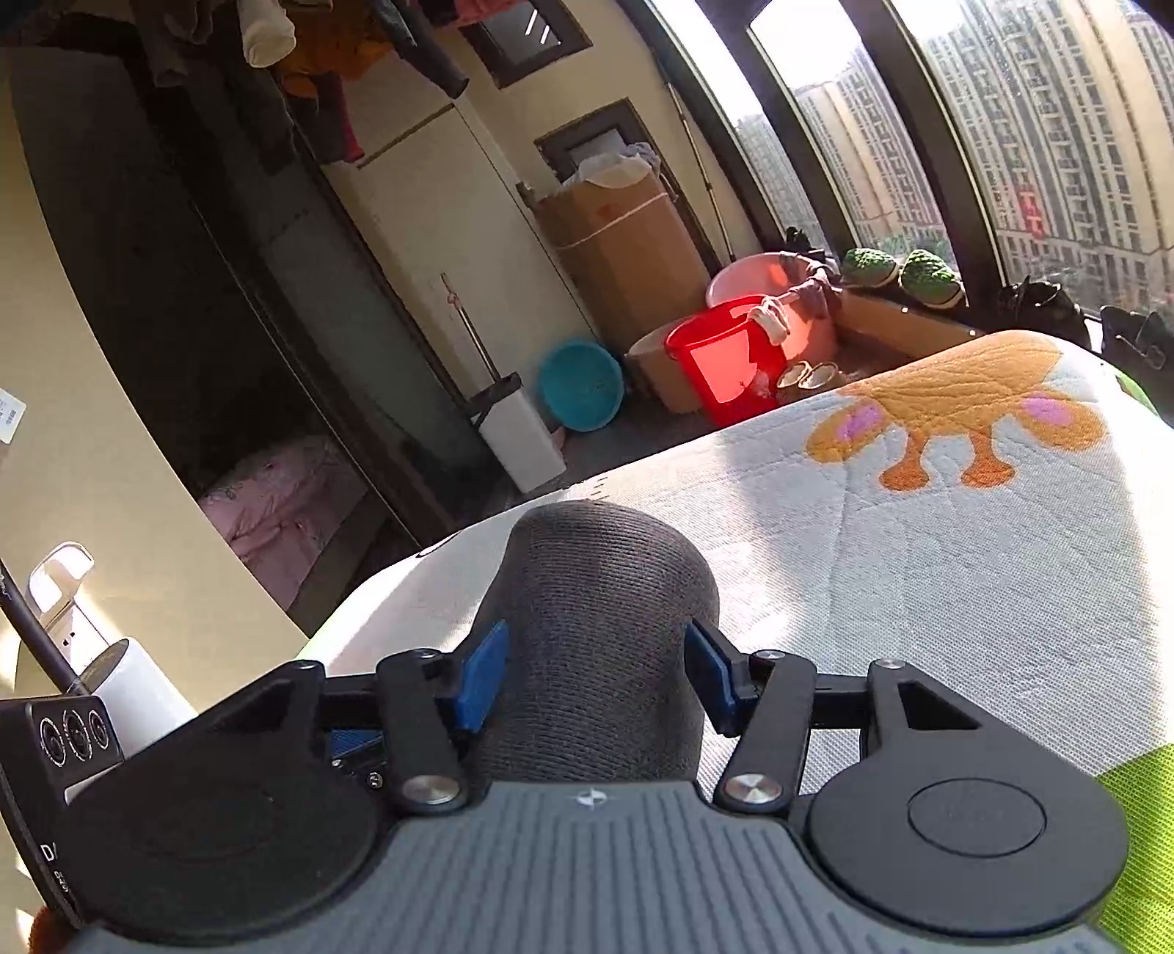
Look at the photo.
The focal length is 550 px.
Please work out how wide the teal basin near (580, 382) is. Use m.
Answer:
Probably around 0.370m.
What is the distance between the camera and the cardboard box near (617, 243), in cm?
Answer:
It's about 179.8cm away.
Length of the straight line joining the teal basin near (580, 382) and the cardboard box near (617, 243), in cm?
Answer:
Close to 57.3cm.
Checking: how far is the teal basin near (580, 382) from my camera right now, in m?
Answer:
Estimated at 2.127m.
